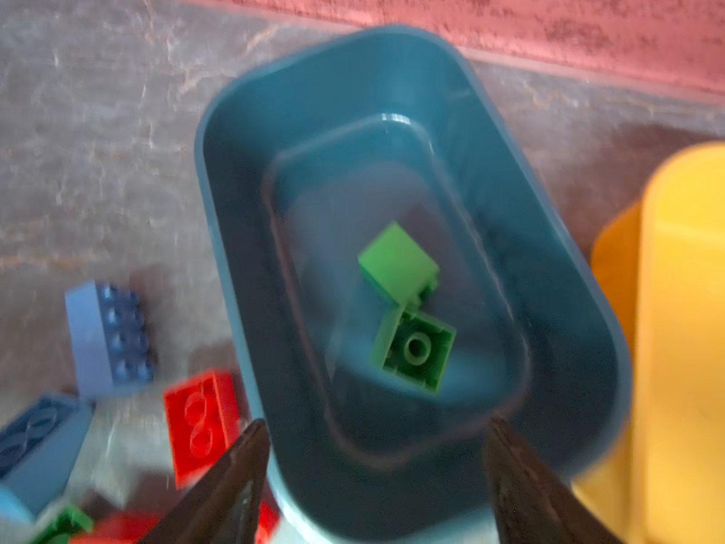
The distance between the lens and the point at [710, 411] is 174 mm.
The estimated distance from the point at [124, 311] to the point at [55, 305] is 70 mm.
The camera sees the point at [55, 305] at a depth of 229 mm.
